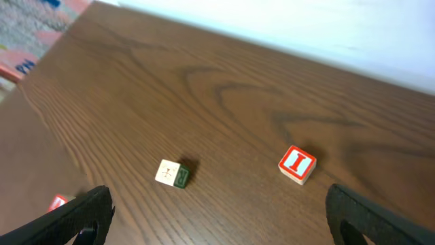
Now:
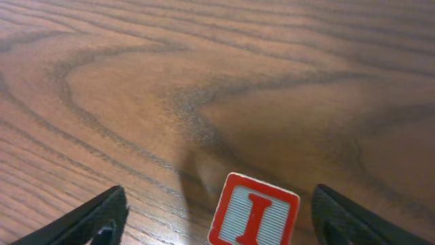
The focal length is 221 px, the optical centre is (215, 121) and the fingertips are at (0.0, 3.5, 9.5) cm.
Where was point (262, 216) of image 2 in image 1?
[301, 161]
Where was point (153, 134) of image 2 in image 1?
[259, 128]
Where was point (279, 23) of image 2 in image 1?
[331, 92]
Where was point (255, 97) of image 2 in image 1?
[311, 123]
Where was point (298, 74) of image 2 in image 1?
[334, 118]
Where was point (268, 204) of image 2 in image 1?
[304, 158]
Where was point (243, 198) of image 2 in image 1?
[295, 154]
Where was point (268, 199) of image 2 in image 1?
[304, 156]
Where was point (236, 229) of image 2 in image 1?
[290, 163]
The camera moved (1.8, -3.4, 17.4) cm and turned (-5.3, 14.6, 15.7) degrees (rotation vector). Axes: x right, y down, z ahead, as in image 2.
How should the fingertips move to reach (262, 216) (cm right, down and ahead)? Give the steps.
In image 1: (301, 161)
Lens distortion: small
Without the rotation = (301, 161) rotated by (5.3, -14.6, -15.7) degrees = (245, 123)
Parallax in y = 123 - 216 = -93 px
Pixels from centre = 123 - 121 = 2 px
Depth = (focal length * move down - pixels from centre * move ahead) / parallax = (221 * (-3.4) - 2 * 17.4) / (-93) = (-751.4 - 34.8) / (-93) = -786.2 / (-93) = 8.5 cm
Right of the camera = (x - centre x) * depth / focal length = (262 - 215) * 8.5 / 221 = 1.8 cm
Down from the camera = (y - centre y) * depth / focal length = (216 - 121) * 8.5 / 221 = 3.7 cm
From the fingertips = (right, down, depth) - fingertips = (1.8, 3.7, 8.5) - (0.0, 3.5, 9.5) = (1.8, 0.2, -1.0) cm
Is that point where the fingertips would close? yes
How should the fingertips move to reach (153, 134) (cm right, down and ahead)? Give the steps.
In image 1: (259, 128)
Lens distortion: small
Without the rotation = (259, 128) rotated by (5.3, -14.6, -15.7) degrees = (200, 103)
Parallax in x = 200 - 153 = 47 px
Pixels from centre = 200 - 215 = -15 px
Depth = (focal length * move right - pixels from centre * move ahead) / parallax = (221 * 1.8 - (-15) * 17.4) / 47 = (397.8 - (-261)) / 47 = 658.8 / 47 = 14.0 cm
Right of the camera = (x - centre x) * depth / focal length = (153 - 215) * 14.0 / 221 = -3.9 cm
Down from the camera = (y - centre y) * depth / focal length = (134 - 121) * 14.0 / 221 = 0.8 cm
From the fingertips = (right, down, depth) - fingertips = (-3.9, 0.8, 14.0) - (0.0, 3.5, 9.5) = (-3.9, -2.7, 4.5) cm
Is that point where the fingertips would close? no
